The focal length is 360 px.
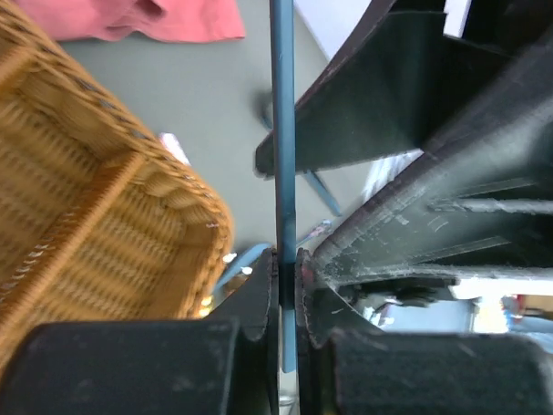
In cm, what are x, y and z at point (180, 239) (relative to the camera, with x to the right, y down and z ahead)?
(-8.7, 2.9, 32.5)

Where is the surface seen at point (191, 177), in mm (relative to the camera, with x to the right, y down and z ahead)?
(-66, -24, 282)

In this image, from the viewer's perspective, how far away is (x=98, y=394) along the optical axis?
1.21 inches

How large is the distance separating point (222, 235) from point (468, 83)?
21.4 centimetres

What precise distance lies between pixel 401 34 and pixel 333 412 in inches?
5.21

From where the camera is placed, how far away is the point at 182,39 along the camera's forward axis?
0.367 meters

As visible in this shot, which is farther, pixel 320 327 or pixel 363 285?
pixel 363 285

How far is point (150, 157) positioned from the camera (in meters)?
0.263

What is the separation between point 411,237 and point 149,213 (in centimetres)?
26.1

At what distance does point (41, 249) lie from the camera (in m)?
0.237

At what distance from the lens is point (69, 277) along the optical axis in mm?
262

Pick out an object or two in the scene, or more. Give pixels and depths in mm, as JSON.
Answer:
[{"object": "blue utensil", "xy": [281, 129], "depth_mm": 99}]

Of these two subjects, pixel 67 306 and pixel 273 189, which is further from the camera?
pixel 273 189

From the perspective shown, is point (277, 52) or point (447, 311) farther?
point (447, 311)

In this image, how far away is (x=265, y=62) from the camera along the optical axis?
1.513 ft

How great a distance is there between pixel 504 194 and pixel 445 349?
0.261 ft

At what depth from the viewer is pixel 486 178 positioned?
3.54 inches

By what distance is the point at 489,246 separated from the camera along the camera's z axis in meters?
0.107
